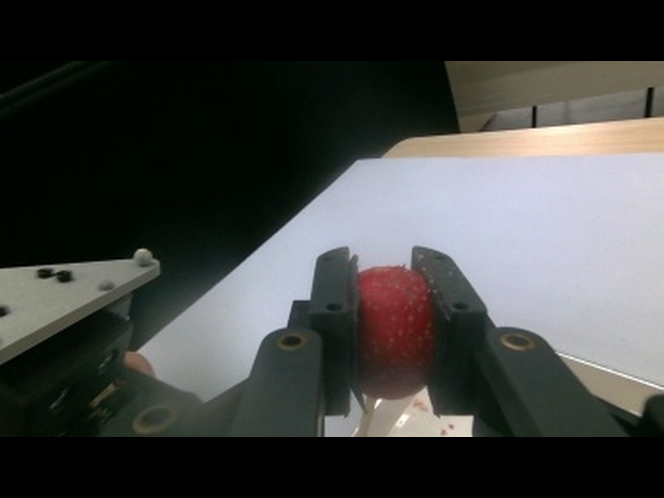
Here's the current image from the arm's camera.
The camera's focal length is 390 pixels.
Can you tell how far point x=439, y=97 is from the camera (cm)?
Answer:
121.2 centimetres
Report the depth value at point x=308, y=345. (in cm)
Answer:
6.6 centimetres
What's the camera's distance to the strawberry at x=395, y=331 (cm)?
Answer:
8.2 centimetres
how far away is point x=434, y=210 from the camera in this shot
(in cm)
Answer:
40.0 centimetres
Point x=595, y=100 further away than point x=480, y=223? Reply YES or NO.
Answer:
YES
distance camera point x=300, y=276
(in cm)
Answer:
41.9 centimetres
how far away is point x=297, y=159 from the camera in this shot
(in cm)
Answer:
109.6 centimetres
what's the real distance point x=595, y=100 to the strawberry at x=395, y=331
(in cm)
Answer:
198.2 centimetres
